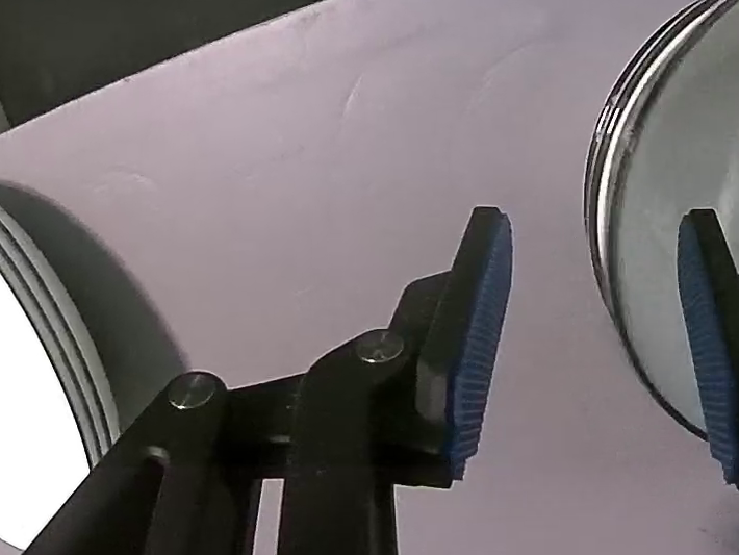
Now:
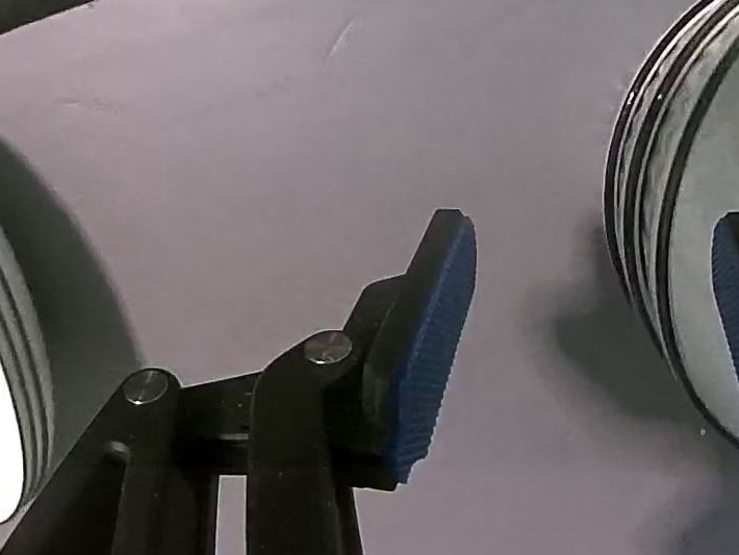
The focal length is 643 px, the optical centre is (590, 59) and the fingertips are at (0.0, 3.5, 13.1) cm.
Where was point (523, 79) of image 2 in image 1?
[516, 119]
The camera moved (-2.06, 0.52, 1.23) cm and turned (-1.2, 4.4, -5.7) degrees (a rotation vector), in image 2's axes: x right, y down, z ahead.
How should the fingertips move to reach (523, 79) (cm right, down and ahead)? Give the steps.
Same point in image 1: (516, 119)
Lens distortion: small
Without the rotation = (516, 119) rotated by (1.2, -4.4, 5.7) degrees = (461, 96)
Disparity in x = 461 - 523 = -62 px
Pixels from centre = 461 - 590 = -129 px
Depth = (focal length * move right - pixels from centre * move ahead) / disparity = (643 * (-2.06) - (-129) * 1.23) / (-62) = (-1324.58 - (-158.67)) / (-62) = -1165.91 / (-62) = 18.8 cm
Right of the camera = (x - centre x) * depth / focal length = (523 - 590) * 18.8 / 643 = -2.0 cm
Down from the camera = (y - centre y) * depth / focal length = (79 - 59) * 18.8 / 643 = 0.6 cm
From the fingertips = (right, down, depth) - fingertips = (-2.0, 0.6, 18.8) - (0.0, 3.5, 13.1) = (-2.0, -2.9, 5.7) cm
Between the fingers? no
